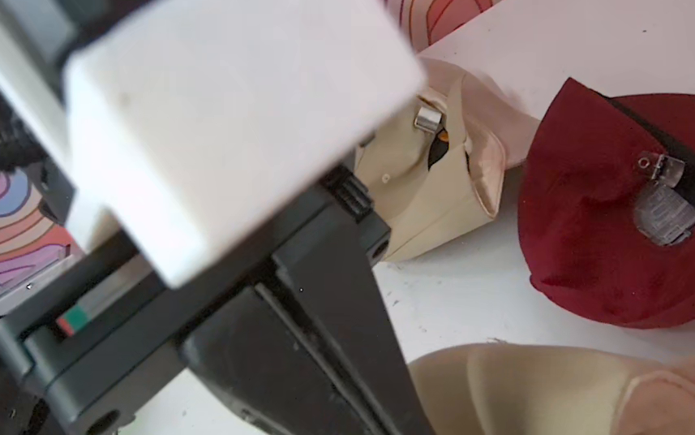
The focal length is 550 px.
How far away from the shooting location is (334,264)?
0.13 metres

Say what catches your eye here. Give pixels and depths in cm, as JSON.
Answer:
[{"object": "upturned red cap", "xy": [651, 226], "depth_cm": 41.2}]

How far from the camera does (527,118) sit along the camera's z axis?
53.5 centimetres

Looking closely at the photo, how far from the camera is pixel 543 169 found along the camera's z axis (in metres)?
0.43

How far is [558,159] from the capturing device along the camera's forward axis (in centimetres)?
43.3

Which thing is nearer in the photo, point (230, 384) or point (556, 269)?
point (230, 384)

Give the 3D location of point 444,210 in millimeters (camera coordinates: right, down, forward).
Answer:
(77, -4, 438)

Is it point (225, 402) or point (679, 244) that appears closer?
point (225, 402)

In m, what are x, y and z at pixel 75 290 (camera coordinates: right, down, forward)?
(-0.060, 0.015, 0.120)

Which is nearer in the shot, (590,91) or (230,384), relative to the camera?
(230,384)

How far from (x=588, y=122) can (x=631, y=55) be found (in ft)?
0.60

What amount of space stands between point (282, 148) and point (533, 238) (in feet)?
1.30

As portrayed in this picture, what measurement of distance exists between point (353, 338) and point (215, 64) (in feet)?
0.27

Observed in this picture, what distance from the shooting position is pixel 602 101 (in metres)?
0.41

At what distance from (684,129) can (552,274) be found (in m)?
0.15

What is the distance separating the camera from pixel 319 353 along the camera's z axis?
0.404 feet

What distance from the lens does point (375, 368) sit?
0.406 ft

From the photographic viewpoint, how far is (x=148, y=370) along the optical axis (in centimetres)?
11.7
